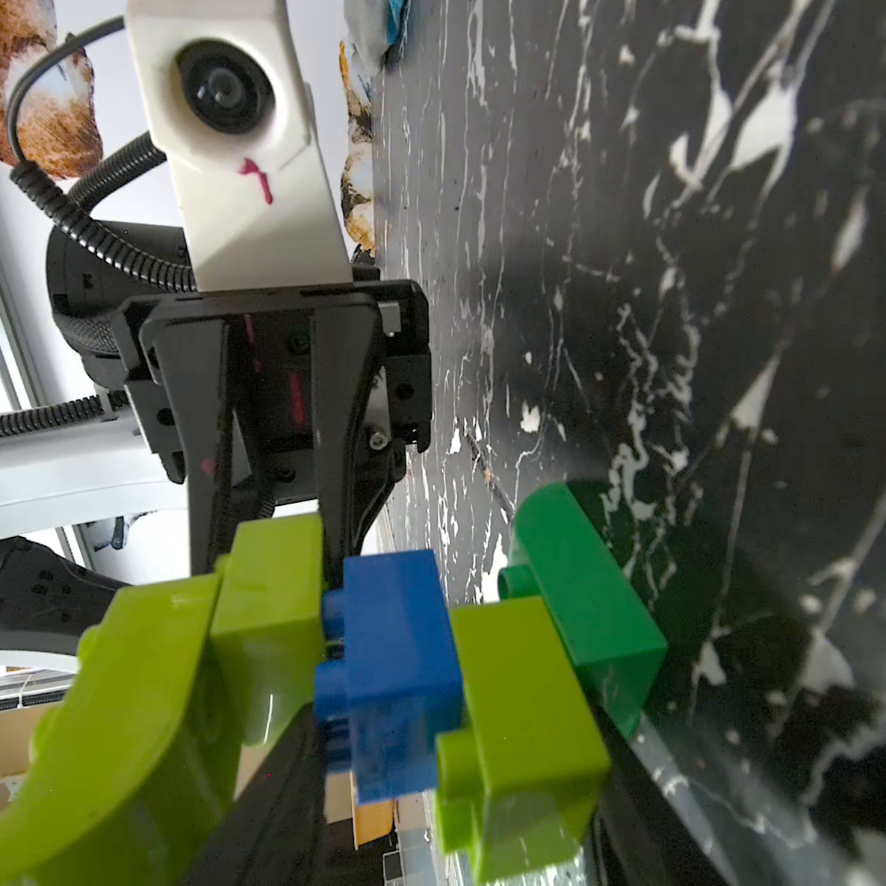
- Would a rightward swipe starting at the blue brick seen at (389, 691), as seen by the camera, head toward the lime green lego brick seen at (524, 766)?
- Yes.
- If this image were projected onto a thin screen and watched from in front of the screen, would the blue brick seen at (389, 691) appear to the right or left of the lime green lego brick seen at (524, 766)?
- Left.
